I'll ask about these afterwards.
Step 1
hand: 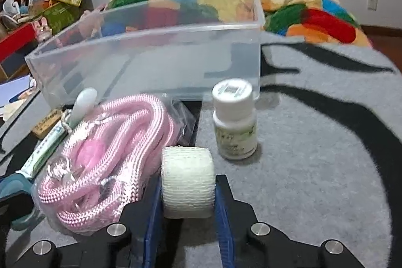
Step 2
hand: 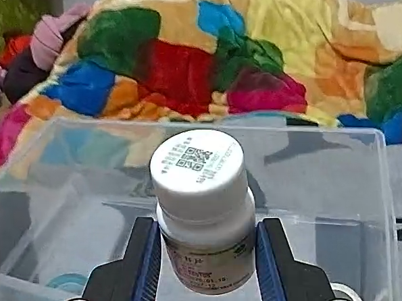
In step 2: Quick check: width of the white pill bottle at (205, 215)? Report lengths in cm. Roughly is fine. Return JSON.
{"result_cm": 3}
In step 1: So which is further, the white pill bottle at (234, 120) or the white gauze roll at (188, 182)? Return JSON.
{"result": "white pill bottle"}
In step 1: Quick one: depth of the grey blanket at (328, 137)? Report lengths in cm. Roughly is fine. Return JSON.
{"result_cm": 16}
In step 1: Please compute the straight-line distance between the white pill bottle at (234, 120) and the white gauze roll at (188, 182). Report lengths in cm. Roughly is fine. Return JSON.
{"result_cm": 5}
